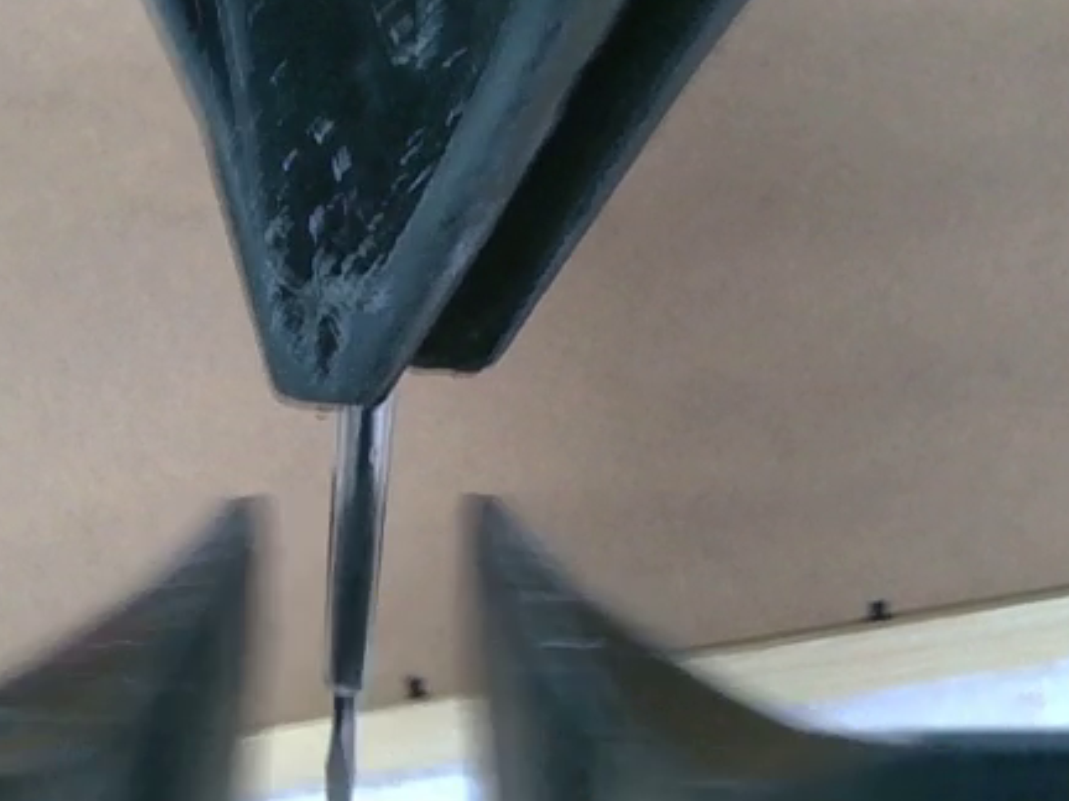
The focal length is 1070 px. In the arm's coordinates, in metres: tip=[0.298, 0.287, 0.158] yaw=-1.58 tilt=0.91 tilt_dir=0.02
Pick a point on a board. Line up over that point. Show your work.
Board: at (869, 428)
Going straight down, the gripper lands at: (365, 527)
Gap right in the picture ≈ 0.126 m
Gap up in the picture ≈ 0.015 m
Picture right, in the arm's axes = (cos(yaw), sin(yaw)) = (cos(-1.58), sin(-1.58)) = (-0.009, -1.000)
Picture up, in the arm's axes = (-sin(yaw), cos(yaw)) = (1.000, -0.009)
Move = gap right × picture right + gap up × picture up = 0.126 × (-0.009, -1.000) + 0.015 × (1.000, -0.009) = (0.014, -0.126) m
Target = tip + move = (0.298, 0.287) + (0.014, -0.126) = (0.312, 0.161) m
Length of the move = √(0.014² + (-0.126)²) = 0.127 m
Already lined up (within 0.02 m)? 0.127 ≥ 0.02, so no
